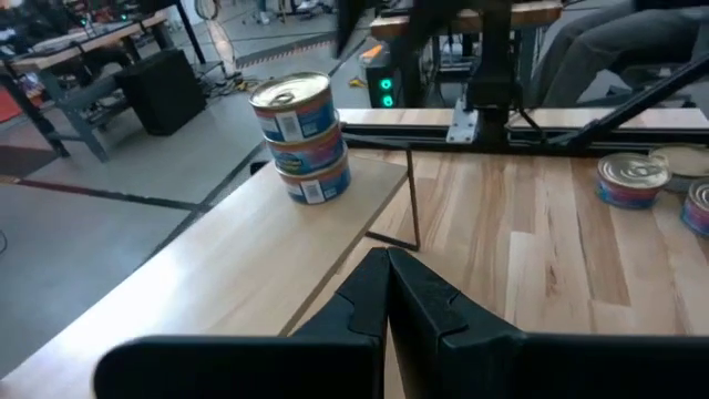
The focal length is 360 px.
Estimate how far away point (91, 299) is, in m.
1.75
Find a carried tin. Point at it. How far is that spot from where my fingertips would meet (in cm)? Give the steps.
Where the fingertips would meet: at (389, 265), depth ≈ 11.0 cm
Carried tin: at (291, 100), depth ≈ 34.7 cm
Ahead = object depth - fingertip depth = 34.7 - 11.0 = 23.7 cm
Right of the fingertips ≈ -7.3 cm
Down from the fingertips ≈ -11.8 cm
Total distance = √(ahead² + right² + down²) = √(23.7² + (-7.3)² + (-11.8)²) = 27.5 cm
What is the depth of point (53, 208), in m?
2.50
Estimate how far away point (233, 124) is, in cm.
311.4
